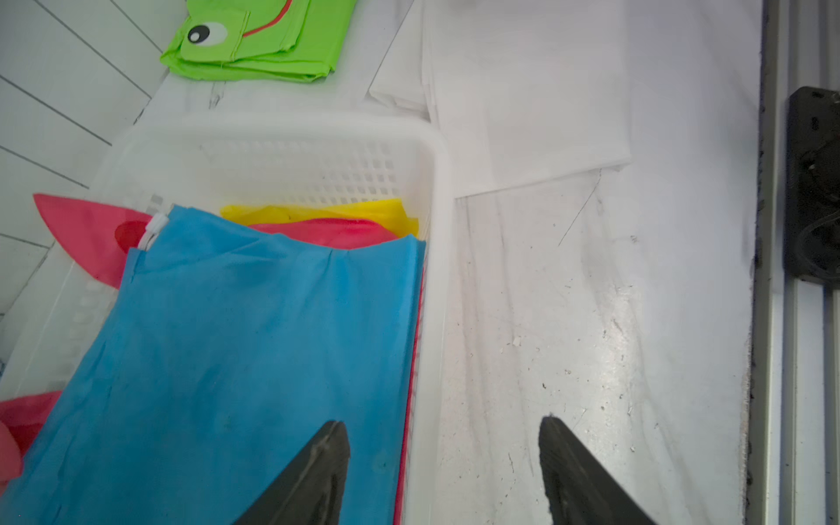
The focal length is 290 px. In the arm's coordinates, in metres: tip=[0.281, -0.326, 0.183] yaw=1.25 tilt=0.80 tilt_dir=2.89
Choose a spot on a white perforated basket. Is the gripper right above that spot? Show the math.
White perforated basket: pixel (318, 168)
Where the gripper would land: (444, 391)
Offset right in the image ≈ -0.101 m
Offset up in the image ≈ 0.168 m
Image right, in the arm's axes = (cos(yaw), sin(yaw)) = (cos(1.25), sin(1.25)) = (0.315, 0.949)
Image up, in the arm's axes = (-sin(yaw), cos(yaw)) = (-0.949, 0.315)
Move = offset right × image right + offset up × image up = -0.101 × (0.315, 0.949) + 0.168 × (-0.949, 0.315) = (-0.191, -0.043) m
Goal = tip + move = (0.281, -0.326) + (-0.191, -0.043) = (0.090, -0.369) m
Length of the move = √((-0.191)² + (-0.043)²) = 0.196 m
Lined up (within 0.02 m)? 0.196 ≥ 0.02, so no
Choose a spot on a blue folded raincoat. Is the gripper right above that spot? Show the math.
Blue folded raincoat: pixel (254, 346)
Where the gripper would land: (444, 391)
Offset right in the image ≈ -0.126 m
Offset up in the image ≈ 0.032 m
Image right, in the arm's axes = (cos(yaw), sin(yaw)) = (cos(1.25), sin(1.25)) = (0.315, 0.949)
Image up, in the arm's axes = (-sin(yaw), cos(yaw)) = (-0.949, 0.315)
Move = offset right × image right + offset up × image up = -0.126 × (0.315, 0.949) + 0.032 × (-0.949, 0.315) = (-0.070, -0.109) m
Goal = tip + move = (0.281, -0.326) + (-0.070, -0.109) = (0.211, -0.435) m
Length of the move = √((-0.070)² + (-0.109)²) = 0.130 m
Lined up (within 0.02 m)? 0.130 ≥ 0.02, so no
